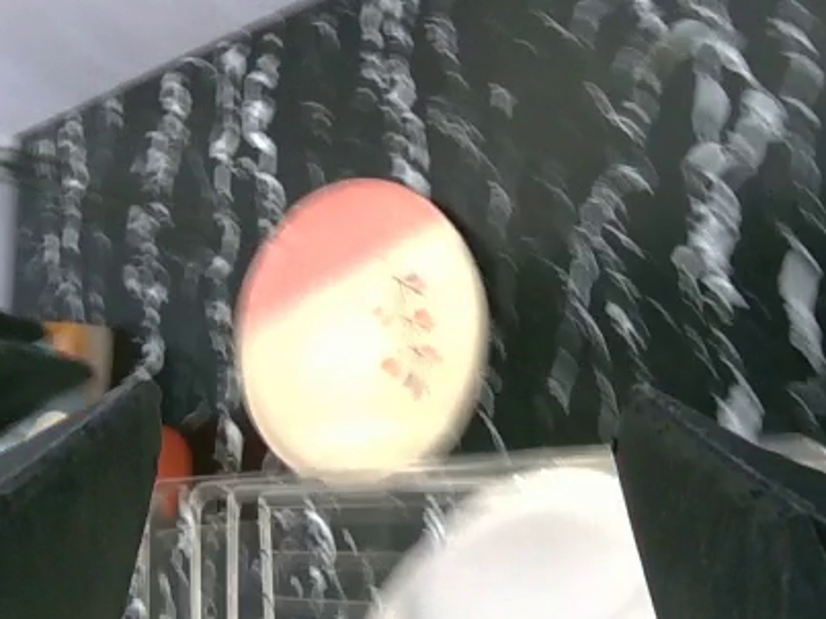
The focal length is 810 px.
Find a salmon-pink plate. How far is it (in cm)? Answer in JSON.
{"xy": [361, 316], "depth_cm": 55.1}
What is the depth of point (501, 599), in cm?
32.9
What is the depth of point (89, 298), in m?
0.755
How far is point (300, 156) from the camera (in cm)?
61.6
